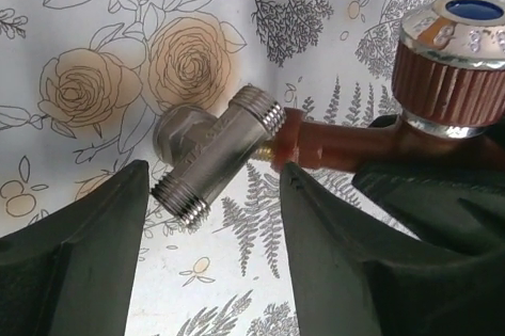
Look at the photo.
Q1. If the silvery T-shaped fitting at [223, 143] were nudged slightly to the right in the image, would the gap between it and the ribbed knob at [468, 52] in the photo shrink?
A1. Yes.

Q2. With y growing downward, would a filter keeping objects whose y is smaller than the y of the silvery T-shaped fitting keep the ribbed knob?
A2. Yes.

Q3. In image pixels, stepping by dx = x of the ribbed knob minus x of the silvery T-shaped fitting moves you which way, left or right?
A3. Right.

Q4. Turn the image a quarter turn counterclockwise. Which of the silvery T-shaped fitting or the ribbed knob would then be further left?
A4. The ribbed knob.

